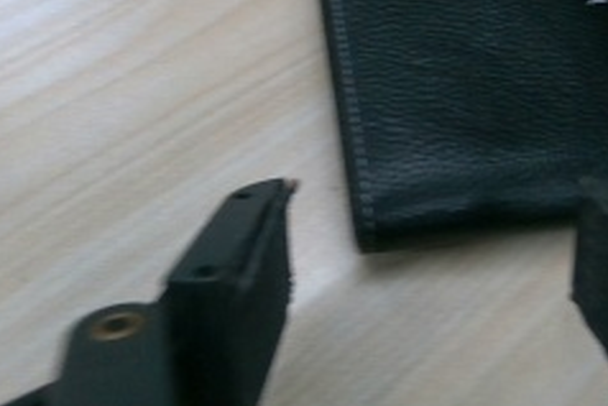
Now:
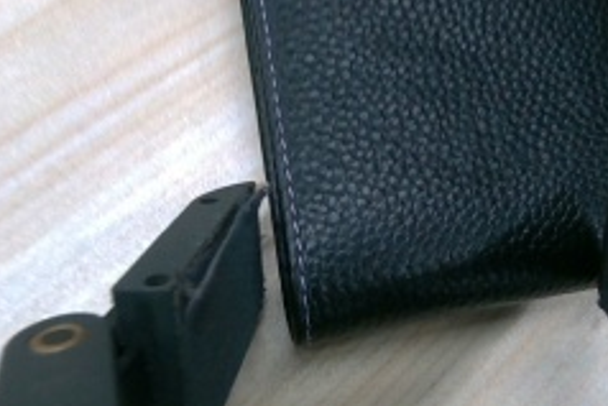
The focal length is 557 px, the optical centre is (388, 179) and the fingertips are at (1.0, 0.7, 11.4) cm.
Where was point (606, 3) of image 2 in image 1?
[601, 21]
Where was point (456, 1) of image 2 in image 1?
[481, 20]
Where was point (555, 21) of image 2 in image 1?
[559, 33]
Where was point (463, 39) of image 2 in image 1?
[487, 45]
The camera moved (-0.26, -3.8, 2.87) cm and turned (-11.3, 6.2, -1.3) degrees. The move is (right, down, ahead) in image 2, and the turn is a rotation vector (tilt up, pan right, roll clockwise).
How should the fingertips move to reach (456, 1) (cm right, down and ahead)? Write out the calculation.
Same point in image 1: (481, 20)
Lens distortion: small
Without the rotation = (481, 20) rotated by (11.3, -6.2, 1.3) degrees = (430, -103)
Shift in y = -103 - 1 = -104 px
Pixels from centre = -103 - 179 = -282 px
Depth = (focal length * move down - pixels from centre * move ahead) / shift = (557 * (-3.8) - (-282) * 2.87) / (-104) = (-2116.6 - (-809.34)) / (-104) = -1307.26 / (-104) = 12.6 cm
Right of the camera = (x - centre x) * depth / focal length = (456 - 388) * 12.6 / 557 = 1.5 cm
Down from the camera = (y - centre y) * depth / focal length = (1 - 179) * 12.6 / 557 = -4.0 cm
Offset = (right, down, depth) - fingertips = (1.5, -4.0, 12.6) - (1.0, 0.7, 11.4) = (0.5, -4.7, 1.2) cm
If I closed now, would that point be between the fingertips? no
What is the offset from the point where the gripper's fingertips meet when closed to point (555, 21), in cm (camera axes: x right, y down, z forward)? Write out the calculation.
Same point in image 1: (559, 33)
Lens distortion: small
Without the rotation = (559, 33) rotated by (11.3, -6.2, 1.3) degrees = (509, -83)
Shift in y = -83 - 21 = -104 px
Pixels from centre = -83 - 179 = -262 px
Depth = (focal length * move down - pixels from centre * move ahead) / shift = (557 * (-3.8) - (-262) * 2.87) / (-104) = (-2116.6 - (-751.94)) / (-104) = -1364.66 / (-104) = 13.1 cm
Right of the camera = (x - centre x) * depth / focal length = (555 - 388) * 13.1 / 557 = 3.9 cm
Down from the camera = (y - centre y) * depth / focal length = (21 - 179) * 13.1 / 557 = -3.7 cm
Offset = (right, down, depth) - fingertips = (3.9, -3.7, 13.1) - (1.0, 0.7, 11.4) = (2.9, -4.4, 1.7) cm
If I closed now, would that point be between the fingertips? no
